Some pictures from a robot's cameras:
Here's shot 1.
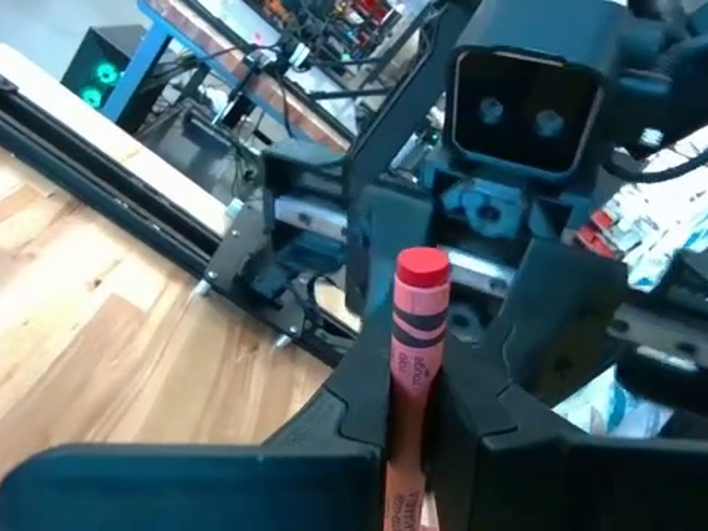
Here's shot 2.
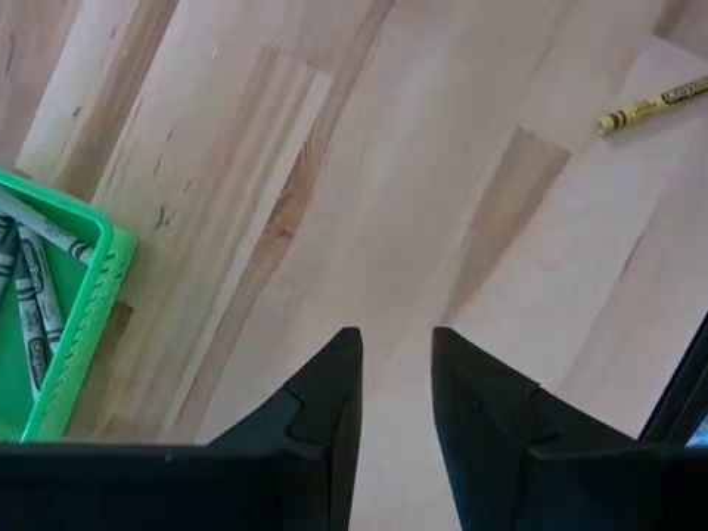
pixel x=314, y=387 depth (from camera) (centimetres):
7
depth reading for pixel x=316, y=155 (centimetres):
25
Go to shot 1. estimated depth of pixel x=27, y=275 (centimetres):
38
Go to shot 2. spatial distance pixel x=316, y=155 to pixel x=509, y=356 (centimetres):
15
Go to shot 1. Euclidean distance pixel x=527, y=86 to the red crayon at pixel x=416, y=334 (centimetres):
11
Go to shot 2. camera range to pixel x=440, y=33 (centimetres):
24
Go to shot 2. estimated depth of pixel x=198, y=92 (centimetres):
24
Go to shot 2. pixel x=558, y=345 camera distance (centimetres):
25
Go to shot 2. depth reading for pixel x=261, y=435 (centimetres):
6
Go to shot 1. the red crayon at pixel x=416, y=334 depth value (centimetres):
8
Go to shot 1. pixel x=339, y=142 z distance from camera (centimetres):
151
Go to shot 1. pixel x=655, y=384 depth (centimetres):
17
